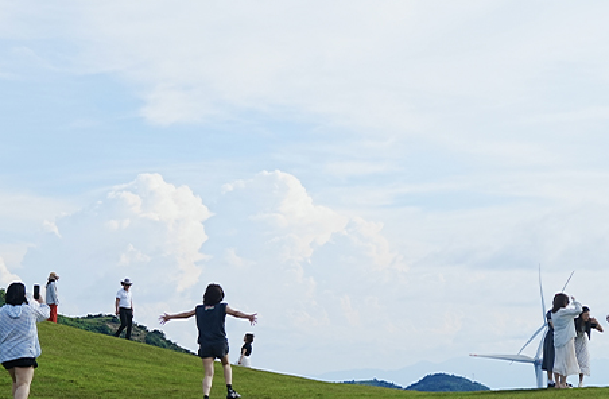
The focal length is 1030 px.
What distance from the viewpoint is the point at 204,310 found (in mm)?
25171

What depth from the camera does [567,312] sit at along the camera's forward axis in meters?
29.7

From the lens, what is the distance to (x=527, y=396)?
87.5ft

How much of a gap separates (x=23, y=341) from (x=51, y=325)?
2622 centimetres

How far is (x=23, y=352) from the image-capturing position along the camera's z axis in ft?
70.2

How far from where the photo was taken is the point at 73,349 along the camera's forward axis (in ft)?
139

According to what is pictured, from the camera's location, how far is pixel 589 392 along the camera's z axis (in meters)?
26.6

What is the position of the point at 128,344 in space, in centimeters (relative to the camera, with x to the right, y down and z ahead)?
(-817, 673, 4764)

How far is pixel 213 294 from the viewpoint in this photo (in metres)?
25.1

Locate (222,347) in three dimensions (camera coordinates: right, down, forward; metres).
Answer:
(-2.00, 3.62, 25.17)

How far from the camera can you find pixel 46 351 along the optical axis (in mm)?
39728

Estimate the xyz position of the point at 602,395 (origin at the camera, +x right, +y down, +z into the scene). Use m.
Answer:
(7.37, 4.84, 25.52)

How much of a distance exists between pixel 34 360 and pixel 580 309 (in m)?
15.8

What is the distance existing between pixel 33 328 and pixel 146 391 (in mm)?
10711

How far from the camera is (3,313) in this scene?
2160cm
